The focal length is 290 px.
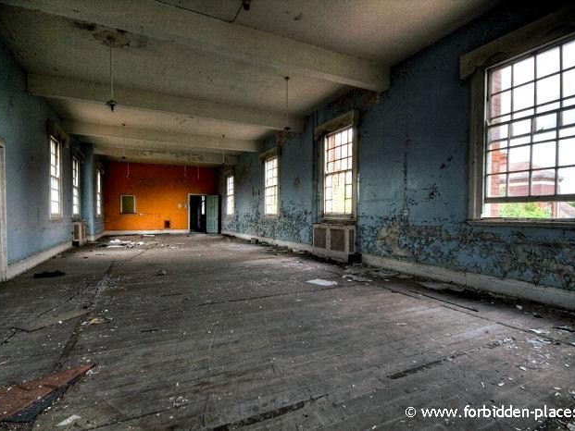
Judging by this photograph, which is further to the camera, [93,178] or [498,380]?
[93,178]

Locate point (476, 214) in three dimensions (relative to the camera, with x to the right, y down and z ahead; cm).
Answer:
(244, -2, 378)

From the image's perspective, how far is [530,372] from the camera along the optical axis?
1806mm

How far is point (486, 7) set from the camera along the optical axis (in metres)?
3.53

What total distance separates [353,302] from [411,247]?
200 cm

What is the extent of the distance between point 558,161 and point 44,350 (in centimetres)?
493

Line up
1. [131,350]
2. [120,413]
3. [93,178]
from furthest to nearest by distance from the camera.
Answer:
[93,178]
[131,350]
[120,413]

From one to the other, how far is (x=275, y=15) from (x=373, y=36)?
1.45m

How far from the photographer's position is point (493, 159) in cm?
371

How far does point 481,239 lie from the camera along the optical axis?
368 centimetres

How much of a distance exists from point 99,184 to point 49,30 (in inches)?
376

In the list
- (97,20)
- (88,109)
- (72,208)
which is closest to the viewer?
(97,20)

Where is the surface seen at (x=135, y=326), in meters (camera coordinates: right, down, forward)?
(-1.31, 0.96, 2.50)

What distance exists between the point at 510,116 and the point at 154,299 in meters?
4.73

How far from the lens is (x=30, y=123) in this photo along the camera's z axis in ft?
17.3

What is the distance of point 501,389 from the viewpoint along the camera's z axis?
1.62 meters

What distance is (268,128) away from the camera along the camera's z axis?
24.6ft

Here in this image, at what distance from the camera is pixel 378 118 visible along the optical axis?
5356 mm

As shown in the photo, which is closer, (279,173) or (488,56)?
(488,56)

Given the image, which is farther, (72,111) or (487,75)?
(72,111)

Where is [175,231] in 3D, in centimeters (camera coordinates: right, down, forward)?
(-555, 80, 1438)

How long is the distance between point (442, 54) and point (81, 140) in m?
10.6

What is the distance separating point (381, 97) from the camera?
17.2 feet
